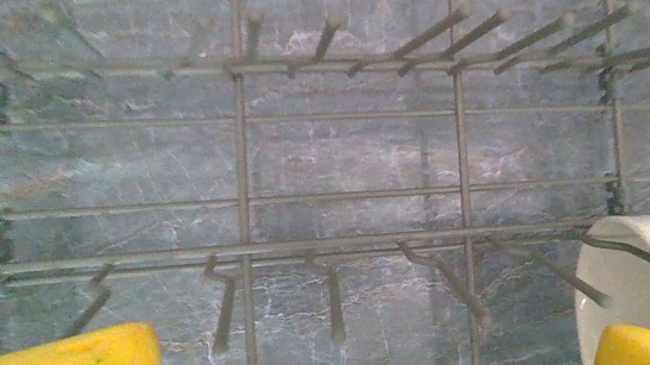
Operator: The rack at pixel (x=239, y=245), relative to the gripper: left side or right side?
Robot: left
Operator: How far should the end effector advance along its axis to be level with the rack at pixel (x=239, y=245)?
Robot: about 14.0 centimetres
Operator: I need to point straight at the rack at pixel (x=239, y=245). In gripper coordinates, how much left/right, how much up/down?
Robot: left: 7.5 centimetres, then down: 7.3 centimetres
